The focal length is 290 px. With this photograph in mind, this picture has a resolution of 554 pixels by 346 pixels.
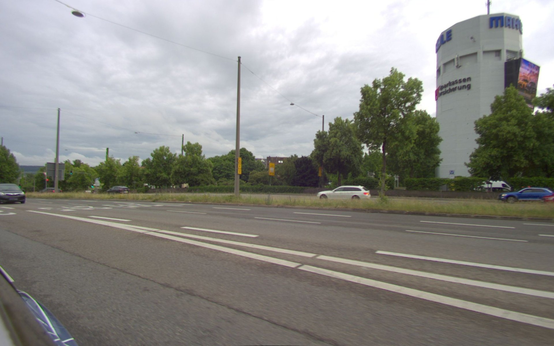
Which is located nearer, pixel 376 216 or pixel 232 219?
pixel 232 219

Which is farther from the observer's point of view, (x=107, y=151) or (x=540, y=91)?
(x=107, y=151)

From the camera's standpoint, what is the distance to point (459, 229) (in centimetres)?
923

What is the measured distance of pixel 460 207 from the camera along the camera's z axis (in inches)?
622

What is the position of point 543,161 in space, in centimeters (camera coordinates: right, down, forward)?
(2952, -114, 3141)

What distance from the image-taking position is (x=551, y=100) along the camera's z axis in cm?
1402

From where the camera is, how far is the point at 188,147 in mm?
54704

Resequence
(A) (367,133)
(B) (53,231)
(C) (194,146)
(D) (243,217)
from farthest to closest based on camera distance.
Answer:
(C) (194,146), (A) (367,133), (D) (243,217), (B) (53,231)

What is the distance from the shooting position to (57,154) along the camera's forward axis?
3966 cm

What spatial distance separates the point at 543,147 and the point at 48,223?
142ft

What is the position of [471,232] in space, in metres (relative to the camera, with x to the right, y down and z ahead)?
(6.14, 1.81, 8.89)

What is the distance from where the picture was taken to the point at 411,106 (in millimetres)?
17759

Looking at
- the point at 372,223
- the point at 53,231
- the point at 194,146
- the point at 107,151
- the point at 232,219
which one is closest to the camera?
the point at 53,231

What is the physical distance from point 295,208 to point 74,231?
12.7 meters

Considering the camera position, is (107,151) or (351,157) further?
(107,151)

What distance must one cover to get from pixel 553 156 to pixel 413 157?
13.6 meters

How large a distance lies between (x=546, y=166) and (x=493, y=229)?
3855 cm

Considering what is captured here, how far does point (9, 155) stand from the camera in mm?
56177

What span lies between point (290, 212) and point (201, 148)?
4355cm

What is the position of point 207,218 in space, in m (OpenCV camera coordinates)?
(-2.81, 1.94, 12.49)

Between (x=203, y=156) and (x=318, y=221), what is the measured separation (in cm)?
4747

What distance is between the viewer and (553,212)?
43.0 ft

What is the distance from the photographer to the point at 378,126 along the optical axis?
687 inches
